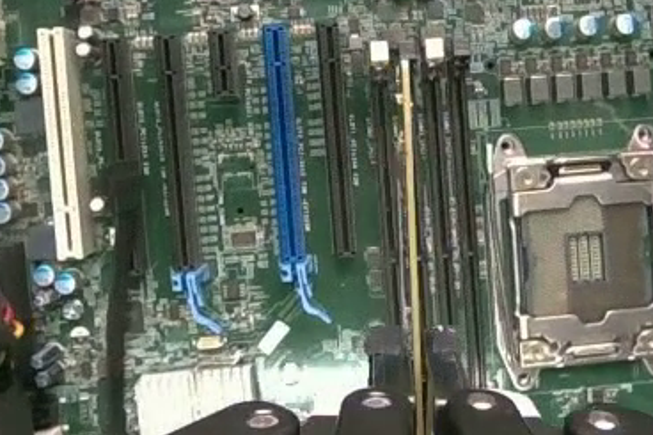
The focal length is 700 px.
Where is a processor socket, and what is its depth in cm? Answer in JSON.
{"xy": [581, 224], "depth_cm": 27.9}
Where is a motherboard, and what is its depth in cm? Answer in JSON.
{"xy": [293, 142], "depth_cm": 27.1}
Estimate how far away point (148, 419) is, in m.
0.267
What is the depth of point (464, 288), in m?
0.278
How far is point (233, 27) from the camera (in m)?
0.273
